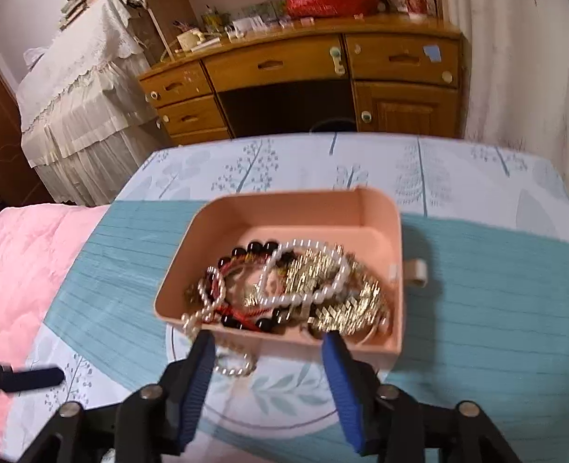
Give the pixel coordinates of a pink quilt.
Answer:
(16, 259)

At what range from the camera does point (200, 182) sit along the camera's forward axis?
37.1 cm

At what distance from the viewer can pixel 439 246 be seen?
0.728 ft

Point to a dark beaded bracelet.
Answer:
(253, 248)

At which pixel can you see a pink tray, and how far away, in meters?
(379, 220), 0.231 meters

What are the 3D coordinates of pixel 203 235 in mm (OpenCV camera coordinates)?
(-74, 3, 254)

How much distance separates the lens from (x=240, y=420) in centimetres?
16.7

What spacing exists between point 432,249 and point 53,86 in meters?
1.919

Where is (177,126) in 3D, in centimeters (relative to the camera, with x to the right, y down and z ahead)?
(-45.9, -47.0, 113.0)

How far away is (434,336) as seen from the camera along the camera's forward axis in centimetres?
17.6

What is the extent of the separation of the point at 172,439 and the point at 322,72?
3.021 ft

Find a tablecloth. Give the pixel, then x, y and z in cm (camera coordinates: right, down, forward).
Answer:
(501, 295), at (17.6, 4.5, 17.8)

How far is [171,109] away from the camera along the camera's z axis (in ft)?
3.480

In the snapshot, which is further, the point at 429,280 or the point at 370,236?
the point at 370,236

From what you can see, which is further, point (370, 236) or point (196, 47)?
point (196, 47)

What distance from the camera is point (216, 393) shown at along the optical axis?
0.605ft

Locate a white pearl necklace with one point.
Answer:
(305,295)

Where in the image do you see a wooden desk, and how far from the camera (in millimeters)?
(300, 76), 817 millimeters

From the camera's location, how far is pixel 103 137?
3.717 ft

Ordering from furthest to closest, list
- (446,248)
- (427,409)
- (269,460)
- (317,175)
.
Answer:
(317,175), (446,248), (269,460), (427,409)

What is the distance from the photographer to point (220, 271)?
230mm

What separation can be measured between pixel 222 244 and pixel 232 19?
1.402 meters

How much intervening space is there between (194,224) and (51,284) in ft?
1.917
